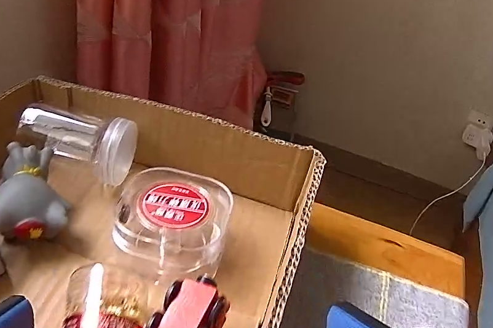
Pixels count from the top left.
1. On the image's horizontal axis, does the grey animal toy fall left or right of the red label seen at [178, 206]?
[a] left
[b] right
[a]
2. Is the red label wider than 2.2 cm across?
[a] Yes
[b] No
[a]
